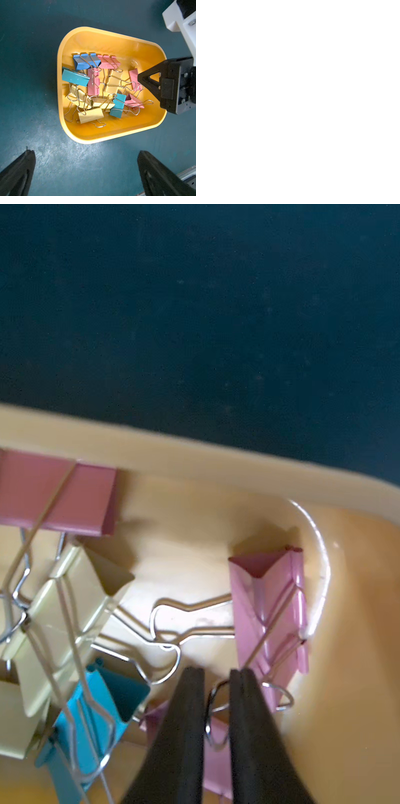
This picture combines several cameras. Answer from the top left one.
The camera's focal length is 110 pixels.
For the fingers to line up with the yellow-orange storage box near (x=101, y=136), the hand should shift 23 mm to the right.
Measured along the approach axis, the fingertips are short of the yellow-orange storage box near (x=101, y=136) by 65 mm.
